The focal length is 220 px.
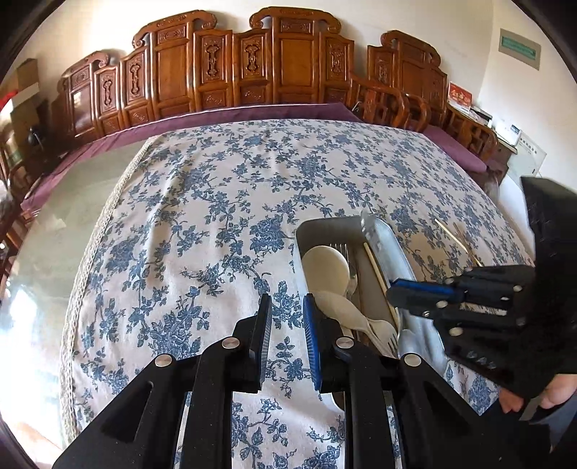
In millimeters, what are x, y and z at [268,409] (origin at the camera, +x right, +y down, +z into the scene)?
(-19, 159, 172)

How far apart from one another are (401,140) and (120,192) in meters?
0.796

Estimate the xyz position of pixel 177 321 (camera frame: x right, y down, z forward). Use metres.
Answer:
(-0.128, 0.088, 0.222)

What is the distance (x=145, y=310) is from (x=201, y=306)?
0.079m

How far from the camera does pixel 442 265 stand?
29.1 cm

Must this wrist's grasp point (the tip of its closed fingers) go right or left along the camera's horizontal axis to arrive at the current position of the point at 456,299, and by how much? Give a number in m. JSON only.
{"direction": "right", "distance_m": 0.122}

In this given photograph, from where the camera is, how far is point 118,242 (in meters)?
0.285

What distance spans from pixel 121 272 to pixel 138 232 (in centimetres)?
7.7

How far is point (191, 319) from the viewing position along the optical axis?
0.743 feet

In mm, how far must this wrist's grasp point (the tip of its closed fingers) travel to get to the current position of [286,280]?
136

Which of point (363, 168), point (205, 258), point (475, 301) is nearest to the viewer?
point (475, 301)

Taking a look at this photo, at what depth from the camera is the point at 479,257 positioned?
1.007ft

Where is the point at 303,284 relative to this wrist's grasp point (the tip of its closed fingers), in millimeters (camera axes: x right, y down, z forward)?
(15, 2, 79)

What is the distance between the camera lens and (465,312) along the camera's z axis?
10.4cm

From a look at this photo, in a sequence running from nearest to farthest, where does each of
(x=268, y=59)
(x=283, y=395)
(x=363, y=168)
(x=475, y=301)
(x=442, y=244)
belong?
1. (x=475, y=301)
2. (x=283, y=395)
3. (x=442, y=244)
4. (x=363, y=168)
5. (x=268, y=59)

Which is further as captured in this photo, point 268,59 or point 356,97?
point 356,97

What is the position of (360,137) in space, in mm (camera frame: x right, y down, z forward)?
(205, -307, 557)

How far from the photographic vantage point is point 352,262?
0.933ft

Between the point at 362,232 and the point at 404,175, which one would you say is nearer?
the point at 362,232

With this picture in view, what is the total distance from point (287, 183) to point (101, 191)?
43.7 centimetres

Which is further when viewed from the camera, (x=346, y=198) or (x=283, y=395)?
(x=346, y=198)

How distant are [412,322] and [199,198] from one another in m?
0.363

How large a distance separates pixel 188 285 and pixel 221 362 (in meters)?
0.207

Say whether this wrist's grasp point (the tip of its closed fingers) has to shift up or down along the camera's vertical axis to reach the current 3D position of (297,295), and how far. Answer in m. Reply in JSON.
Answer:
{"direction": "down", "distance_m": 0.024}

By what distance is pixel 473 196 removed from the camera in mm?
442

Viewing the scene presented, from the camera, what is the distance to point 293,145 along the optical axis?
487 mm

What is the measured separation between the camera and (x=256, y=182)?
385 mm
